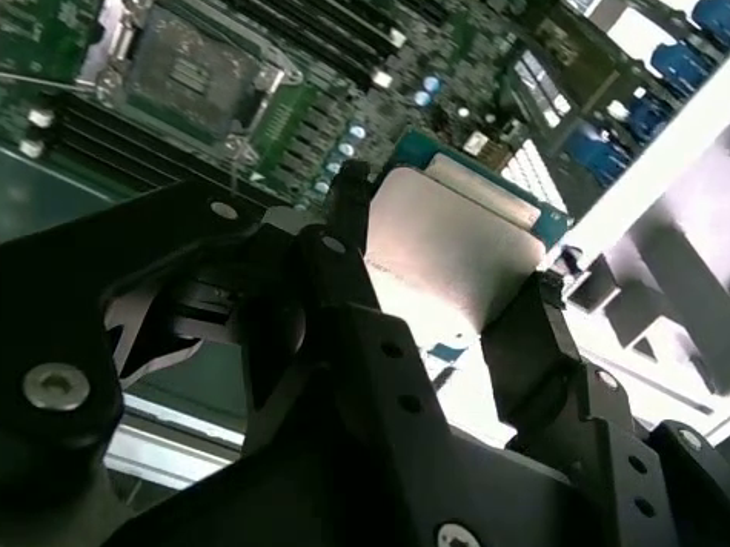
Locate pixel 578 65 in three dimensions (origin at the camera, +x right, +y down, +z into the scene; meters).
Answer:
(0.090, -0.087, 0.254)

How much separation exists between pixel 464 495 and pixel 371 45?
292mm

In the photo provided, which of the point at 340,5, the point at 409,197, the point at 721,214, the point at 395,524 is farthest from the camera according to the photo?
the point at 721,214

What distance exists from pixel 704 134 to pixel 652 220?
0.223 m

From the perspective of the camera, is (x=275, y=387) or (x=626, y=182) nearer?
(x=275, y=387)

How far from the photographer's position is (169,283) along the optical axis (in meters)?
0.097

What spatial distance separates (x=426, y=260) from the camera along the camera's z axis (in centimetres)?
14.3

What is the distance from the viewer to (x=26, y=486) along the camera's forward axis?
0.061 metres

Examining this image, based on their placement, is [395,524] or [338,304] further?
[338,304]

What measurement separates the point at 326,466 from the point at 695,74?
0.199 metres

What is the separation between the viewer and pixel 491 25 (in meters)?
0.320

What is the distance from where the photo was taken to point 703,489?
96mm

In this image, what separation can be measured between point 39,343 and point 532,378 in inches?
3.73

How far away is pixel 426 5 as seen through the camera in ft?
1.029

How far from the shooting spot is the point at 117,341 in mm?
88

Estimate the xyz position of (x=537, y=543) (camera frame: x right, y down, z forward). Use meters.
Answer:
(0.021, 0.034, 0.074)

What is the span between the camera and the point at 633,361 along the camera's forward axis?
1.604 feet

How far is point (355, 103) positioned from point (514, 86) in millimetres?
88

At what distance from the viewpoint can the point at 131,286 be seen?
84mm

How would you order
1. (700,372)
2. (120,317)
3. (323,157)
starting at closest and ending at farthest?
(120,317), (323,157), (700,372)

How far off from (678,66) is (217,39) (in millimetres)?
224

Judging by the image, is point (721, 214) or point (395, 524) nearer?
point (395, 524)

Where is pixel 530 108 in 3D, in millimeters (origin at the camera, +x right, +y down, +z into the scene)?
(77, -76, 282)
